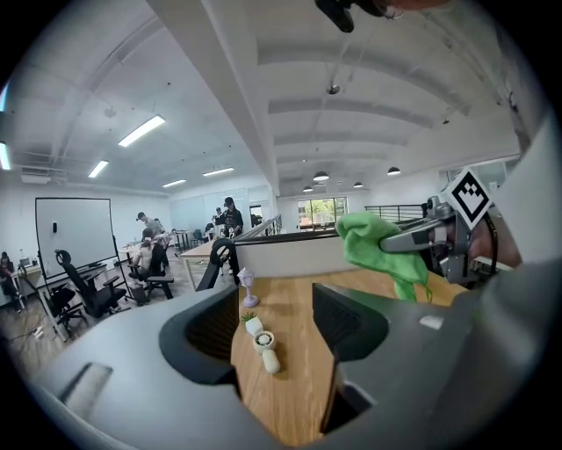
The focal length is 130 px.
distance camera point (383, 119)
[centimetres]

284.5 centimetres

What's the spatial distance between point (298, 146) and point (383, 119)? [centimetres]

304.8 centimetres

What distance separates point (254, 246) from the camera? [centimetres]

86.3 centimetres

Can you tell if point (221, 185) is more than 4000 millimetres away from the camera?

yes

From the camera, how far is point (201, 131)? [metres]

2.991 metres

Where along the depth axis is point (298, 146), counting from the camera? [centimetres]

447.9 centimetres

